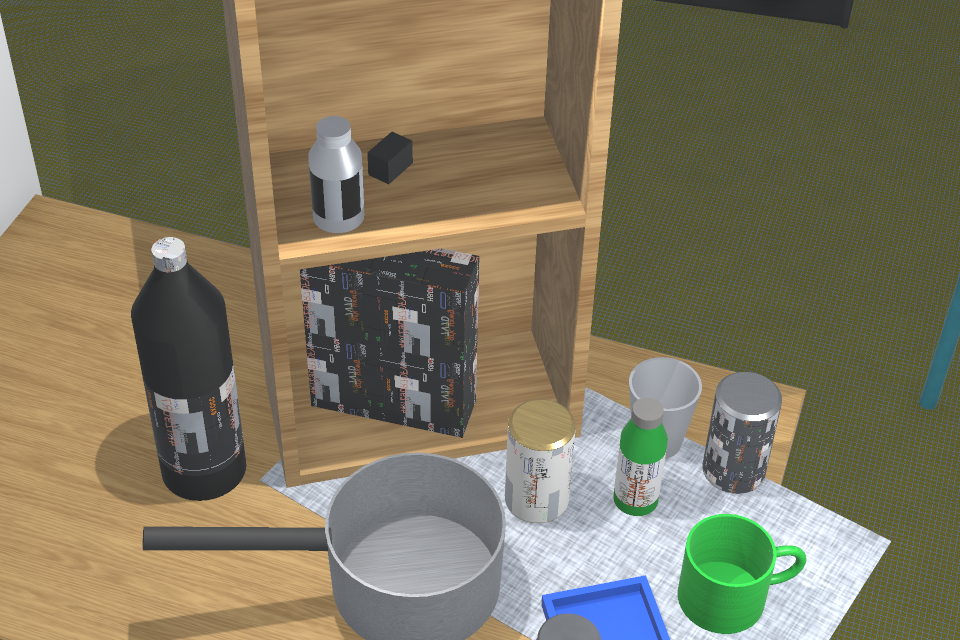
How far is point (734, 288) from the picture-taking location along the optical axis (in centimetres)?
276.9

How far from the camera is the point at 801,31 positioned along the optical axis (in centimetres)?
331.1

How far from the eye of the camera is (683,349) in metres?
2.664

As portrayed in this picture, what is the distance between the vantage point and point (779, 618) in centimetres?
155.5

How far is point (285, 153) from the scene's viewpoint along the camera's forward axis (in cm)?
153.9

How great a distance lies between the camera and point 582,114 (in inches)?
56.78

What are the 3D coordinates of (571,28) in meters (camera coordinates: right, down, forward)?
(0.082, -0.260, 1.434)

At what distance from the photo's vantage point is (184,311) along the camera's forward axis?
4.833ft

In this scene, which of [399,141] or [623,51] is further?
[623,51]

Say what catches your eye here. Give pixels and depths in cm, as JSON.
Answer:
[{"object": "block", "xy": [390, 157], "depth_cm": 149.5}, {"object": "bottle", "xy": [188, 377], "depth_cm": 151.4}]

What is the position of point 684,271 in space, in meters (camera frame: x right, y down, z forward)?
(0.356, -0.084, 2.797)

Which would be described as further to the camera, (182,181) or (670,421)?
(182,181)

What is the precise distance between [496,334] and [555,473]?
0.861 ft

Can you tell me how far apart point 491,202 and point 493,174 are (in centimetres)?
4.0

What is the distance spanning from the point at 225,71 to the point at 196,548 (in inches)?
73.30

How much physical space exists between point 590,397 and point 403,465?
0.270 meters

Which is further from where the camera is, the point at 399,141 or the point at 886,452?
the point at 886,452

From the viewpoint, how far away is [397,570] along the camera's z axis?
1.582 meters
